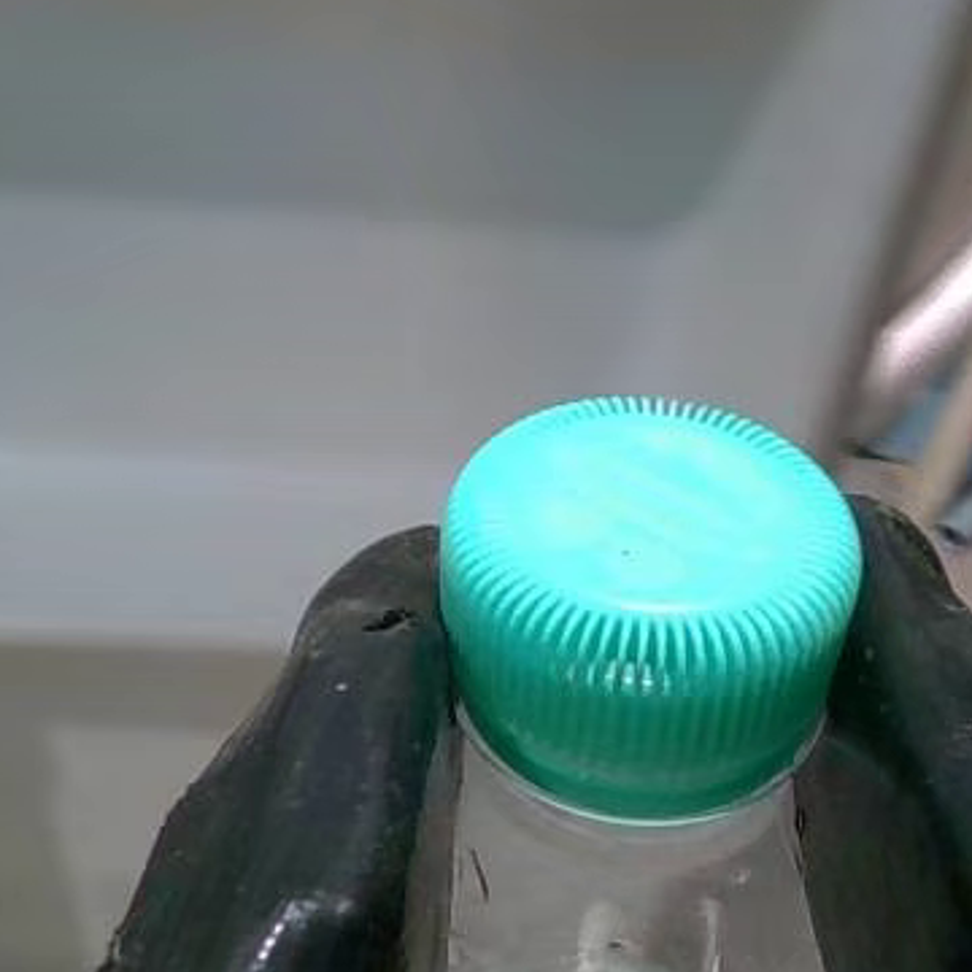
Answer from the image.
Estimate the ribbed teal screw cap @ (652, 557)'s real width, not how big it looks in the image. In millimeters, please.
I'd put it at 28 millimeters.

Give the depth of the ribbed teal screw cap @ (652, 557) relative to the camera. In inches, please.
Close to 3.0 inches.

